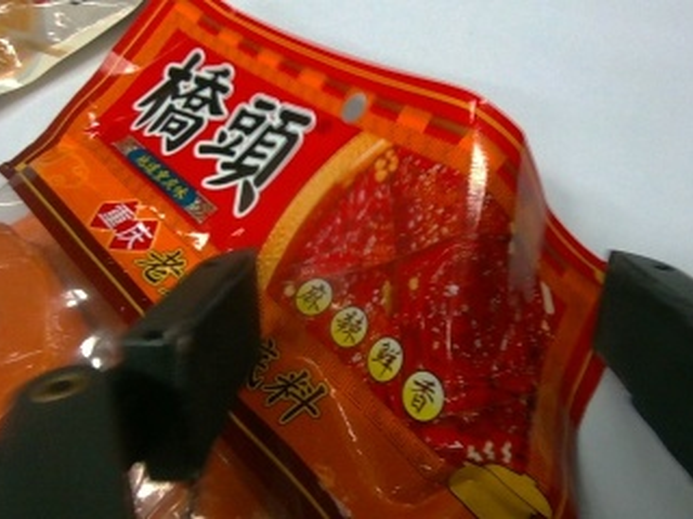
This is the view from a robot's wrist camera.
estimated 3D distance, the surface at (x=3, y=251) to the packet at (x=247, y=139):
6.6 centimetres.
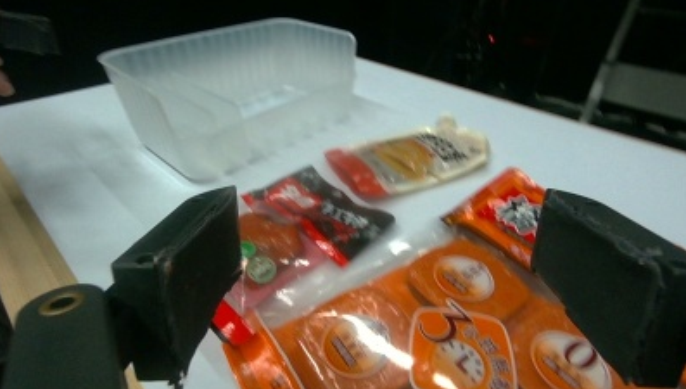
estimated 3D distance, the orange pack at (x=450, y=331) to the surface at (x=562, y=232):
13.0 centimetres.
